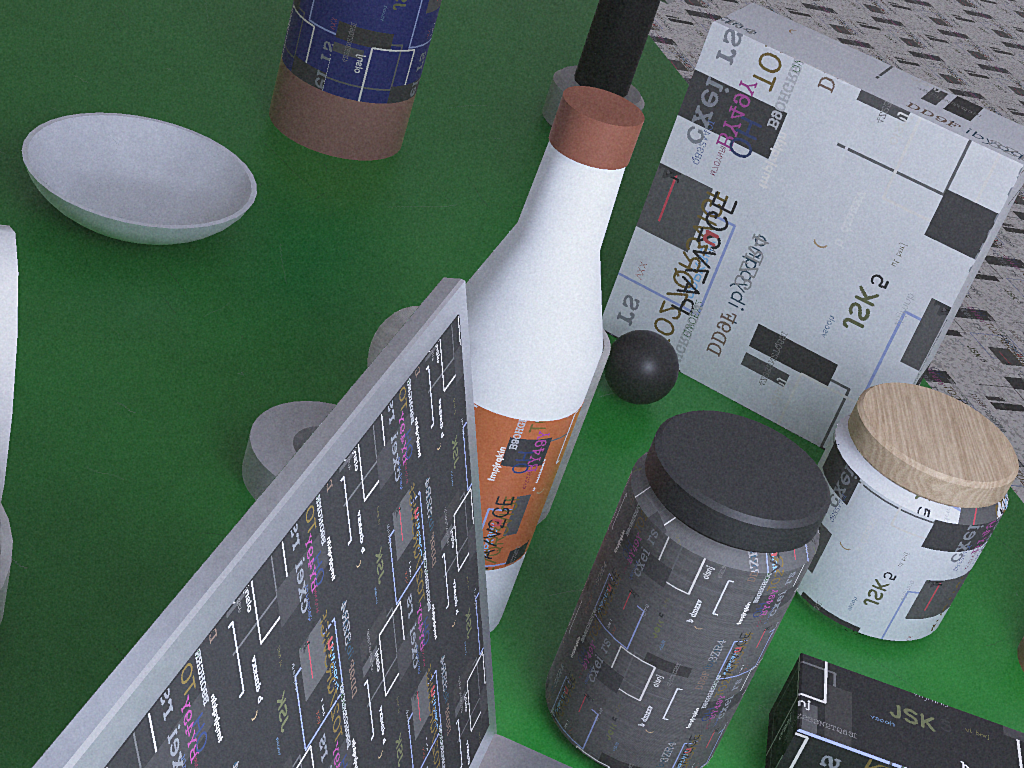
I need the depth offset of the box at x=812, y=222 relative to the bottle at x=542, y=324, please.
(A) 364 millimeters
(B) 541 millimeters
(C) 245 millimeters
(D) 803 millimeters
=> C
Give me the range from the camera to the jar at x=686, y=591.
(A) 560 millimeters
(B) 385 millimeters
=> A
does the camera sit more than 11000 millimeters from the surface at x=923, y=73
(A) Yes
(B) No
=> B
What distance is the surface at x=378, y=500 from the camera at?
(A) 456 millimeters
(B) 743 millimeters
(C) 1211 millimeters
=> A
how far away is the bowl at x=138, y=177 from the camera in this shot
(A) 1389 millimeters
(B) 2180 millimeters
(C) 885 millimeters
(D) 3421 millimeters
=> C
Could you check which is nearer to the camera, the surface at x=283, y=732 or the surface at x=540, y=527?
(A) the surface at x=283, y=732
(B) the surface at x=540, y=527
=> A
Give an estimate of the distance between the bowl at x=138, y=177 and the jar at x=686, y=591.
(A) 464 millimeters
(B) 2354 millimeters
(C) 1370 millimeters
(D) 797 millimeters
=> A
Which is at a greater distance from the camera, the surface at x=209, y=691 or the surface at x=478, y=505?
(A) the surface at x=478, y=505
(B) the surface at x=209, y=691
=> A
